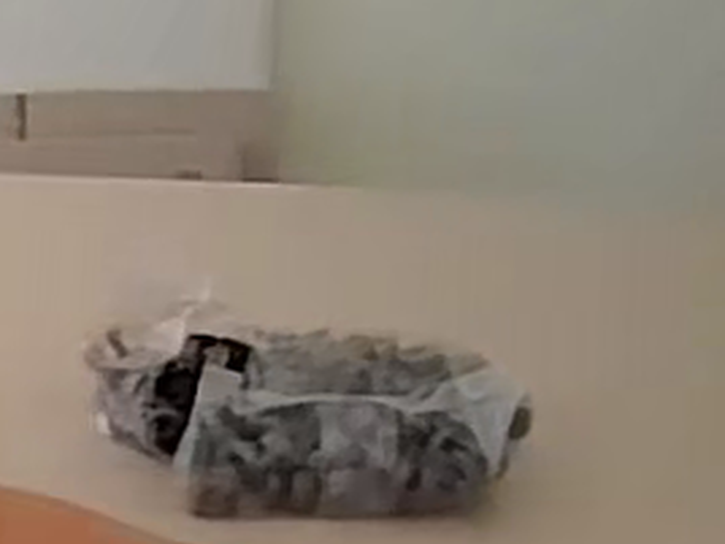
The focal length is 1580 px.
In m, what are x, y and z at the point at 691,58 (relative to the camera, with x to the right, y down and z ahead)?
(0.409, -0.267, 2.006)

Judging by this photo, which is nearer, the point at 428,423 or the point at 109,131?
the point at 428,423

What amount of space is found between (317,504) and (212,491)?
0.028m

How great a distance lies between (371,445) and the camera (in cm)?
39.3

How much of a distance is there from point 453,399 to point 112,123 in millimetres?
1044

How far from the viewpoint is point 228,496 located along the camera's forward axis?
382mm

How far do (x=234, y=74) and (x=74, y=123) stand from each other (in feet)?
0.730

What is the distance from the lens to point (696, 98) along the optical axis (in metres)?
2.009

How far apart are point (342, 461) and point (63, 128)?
104.5 centimetres

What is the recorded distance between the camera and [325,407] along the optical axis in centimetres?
39.7

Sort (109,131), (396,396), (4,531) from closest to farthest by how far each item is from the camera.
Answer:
(4,531) < (396,396) < (109,131)

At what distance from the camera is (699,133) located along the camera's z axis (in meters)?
2.007

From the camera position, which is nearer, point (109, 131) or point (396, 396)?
point (396, 396)

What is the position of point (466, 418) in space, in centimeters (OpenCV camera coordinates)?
(2.6, 3.6, 39.6)

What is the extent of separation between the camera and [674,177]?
2.049 meters

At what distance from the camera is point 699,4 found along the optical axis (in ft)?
6.532

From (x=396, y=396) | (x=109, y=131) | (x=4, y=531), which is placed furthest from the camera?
(x=109, y=131)

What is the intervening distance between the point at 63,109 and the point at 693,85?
92.6cm

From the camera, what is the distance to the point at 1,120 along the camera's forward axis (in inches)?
54.40

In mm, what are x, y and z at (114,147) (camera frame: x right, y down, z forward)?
(-222, -112, 1400)

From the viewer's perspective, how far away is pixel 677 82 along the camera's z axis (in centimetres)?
203.2
